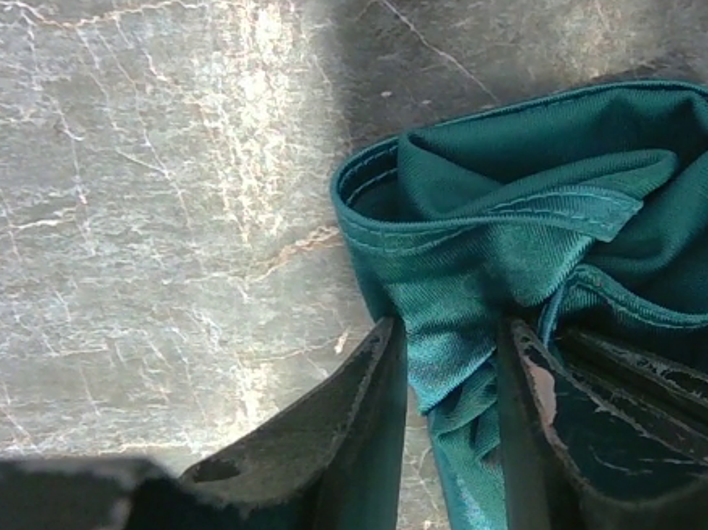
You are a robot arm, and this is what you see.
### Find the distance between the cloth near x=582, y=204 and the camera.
5.3 inches

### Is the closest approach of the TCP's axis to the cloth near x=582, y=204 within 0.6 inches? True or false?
false

